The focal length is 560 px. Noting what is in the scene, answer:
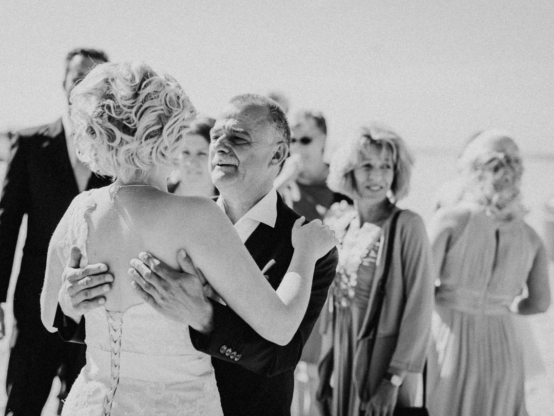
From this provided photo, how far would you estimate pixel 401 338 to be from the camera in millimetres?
2846

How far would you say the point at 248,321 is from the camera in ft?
4.93

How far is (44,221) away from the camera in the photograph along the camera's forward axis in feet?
9.63

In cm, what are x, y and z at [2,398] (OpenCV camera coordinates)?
(-235, 163, 477)

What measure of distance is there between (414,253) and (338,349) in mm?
695

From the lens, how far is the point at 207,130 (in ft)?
12.2

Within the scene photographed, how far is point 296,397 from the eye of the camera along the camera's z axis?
13.4 feet

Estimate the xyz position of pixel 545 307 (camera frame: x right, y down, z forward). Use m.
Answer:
(1.62, 0.60, 3.35)

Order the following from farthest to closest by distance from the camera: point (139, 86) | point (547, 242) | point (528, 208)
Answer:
point (547, 242), point (528, 208), point (139, 86)

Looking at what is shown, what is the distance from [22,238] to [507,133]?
11.0m

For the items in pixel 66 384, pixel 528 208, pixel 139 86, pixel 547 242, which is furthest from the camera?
pixel 547 242

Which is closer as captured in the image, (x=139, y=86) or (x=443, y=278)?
(x=139, y=86)

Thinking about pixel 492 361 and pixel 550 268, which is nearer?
pixel 492 361

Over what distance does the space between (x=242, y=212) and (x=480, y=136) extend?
182 cm

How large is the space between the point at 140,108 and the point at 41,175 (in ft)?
5.72

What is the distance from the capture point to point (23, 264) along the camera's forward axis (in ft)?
9.68

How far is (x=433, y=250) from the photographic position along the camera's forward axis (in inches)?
128

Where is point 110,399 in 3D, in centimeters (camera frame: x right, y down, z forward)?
(-46, 54, 156)

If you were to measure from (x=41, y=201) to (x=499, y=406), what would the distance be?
9.12 ft

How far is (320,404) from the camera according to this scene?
3228 mm

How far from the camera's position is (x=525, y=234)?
3.23 metres

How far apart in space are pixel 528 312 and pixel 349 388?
123 centimetres
